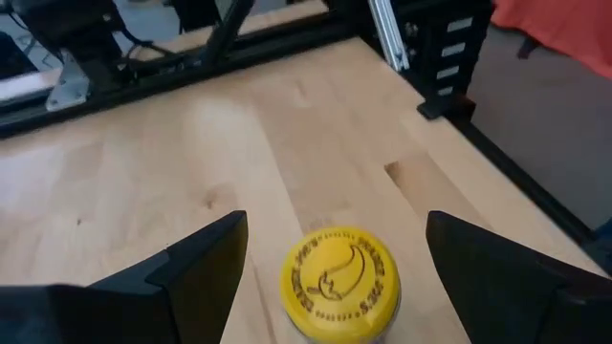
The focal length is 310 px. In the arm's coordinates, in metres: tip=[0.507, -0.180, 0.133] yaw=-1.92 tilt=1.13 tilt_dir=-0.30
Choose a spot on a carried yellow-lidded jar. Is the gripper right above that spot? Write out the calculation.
Carried yellow-lidded jar: at (340, 290)
Spot straight below the gripper: (340, 258)
Gap right in the picture ≈ -0.001 m
Gap up in the picture ≈ -0.012 m
Picture right, in the arm's axes = (cos(yaw), sin(yaw)) = (cos(-1.92), sin(-1.92)) = (-0.342, -0.940)
Picture up, in the arm's axes = (-sin(yaw), cos(yaw)) = (0.940, -0.342)
Move = gap right × picture right + gap up × picture up = -0.001 × (-0.342, -0.940) + (-0.012) × (0.940, -0.342) = (-0.011, 0.005) m
New position = tip + move = (0.507, -0.180) + (-0.011, 0.005) = (0.496, -0.175) m
Length of the move = √((-0.011)² + 0.005²) = 0.012 m
Lined up (within 0.02 m)? 0.012 < 0.02, so yes
